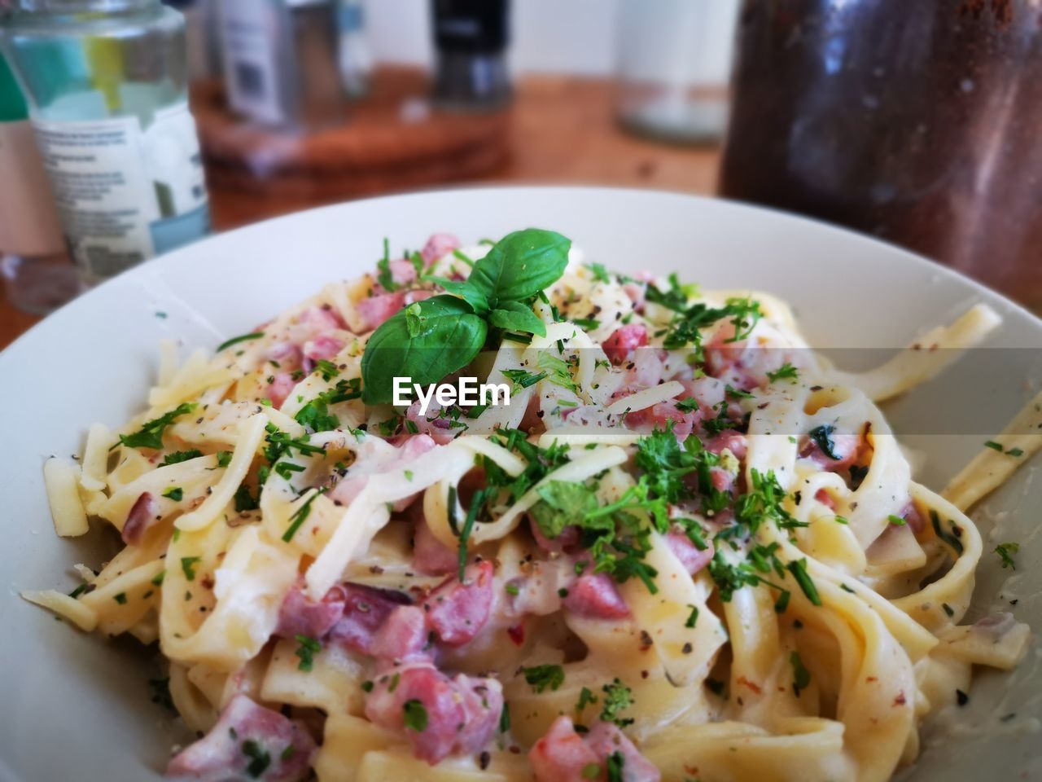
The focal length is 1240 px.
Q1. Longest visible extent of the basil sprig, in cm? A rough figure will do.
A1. 5 centimeters.

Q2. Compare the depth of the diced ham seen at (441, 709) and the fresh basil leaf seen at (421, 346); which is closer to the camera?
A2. The diced ham.

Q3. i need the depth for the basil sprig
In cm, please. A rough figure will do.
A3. 24 centimeters.

